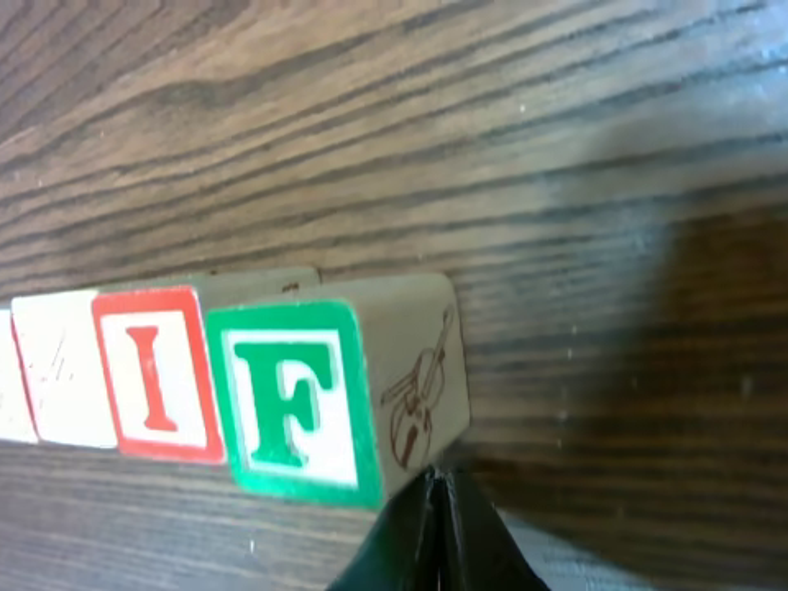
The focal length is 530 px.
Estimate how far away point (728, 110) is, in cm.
7.3
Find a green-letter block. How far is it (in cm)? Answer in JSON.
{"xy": [286, 343], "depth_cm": 7.5}
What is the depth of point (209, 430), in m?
0.086
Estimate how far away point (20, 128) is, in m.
0.150
